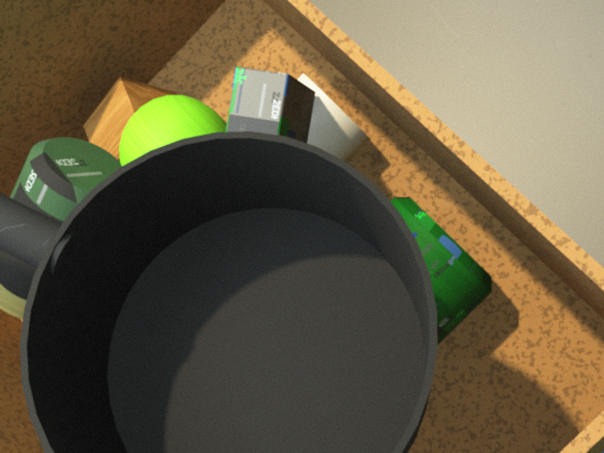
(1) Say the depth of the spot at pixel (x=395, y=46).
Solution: 61.5 centimetres or so.
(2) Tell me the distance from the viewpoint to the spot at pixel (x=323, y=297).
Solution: It's about 46.0 centimetres away.
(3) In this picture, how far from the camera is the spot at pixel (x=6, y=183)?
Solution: Roughly 64.8 centimetres.
